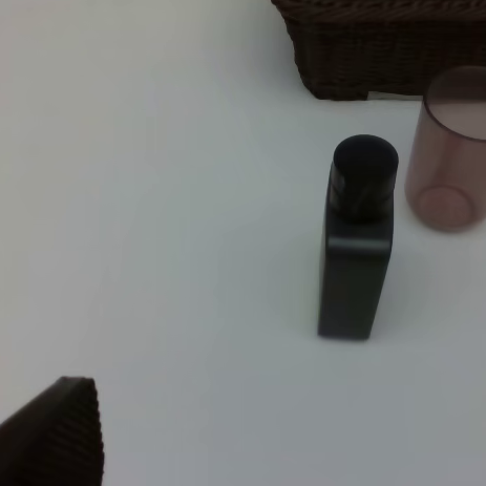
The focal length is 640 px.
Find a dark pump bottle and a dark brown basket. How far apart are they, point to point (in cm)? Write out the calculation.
Dark pump bottle: at (358, 208), depth ≈ 30.7 cm
Dark brown basket: at (365, 37), depth ≈ 44.5 cm
Offset across the image ≈ 12.7 cm
Depth offset = 44.5 − 30.7 = 13.8 cm
Distance = √(offset across the image² + depth offset²) = √(12.7² + 13.8²) = 18.8 cm
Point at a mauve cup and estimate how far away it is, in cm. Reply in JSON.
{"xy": [480, 115], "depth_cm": 40.1}
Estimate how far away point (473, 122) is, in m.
0.40
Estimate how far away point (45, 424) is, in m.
0.10
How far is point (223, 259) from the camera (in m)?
0.42
